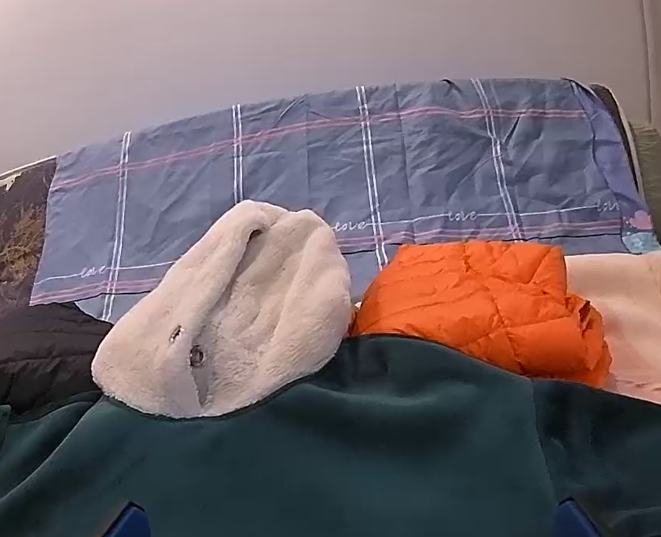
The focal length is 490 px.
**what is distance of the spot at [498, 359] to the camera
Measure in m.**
0.360 metres.

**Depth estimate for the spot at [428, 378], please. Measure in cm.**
34.9 centimetres.

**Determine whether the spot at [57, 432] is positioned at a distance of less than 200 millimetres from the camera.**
No.

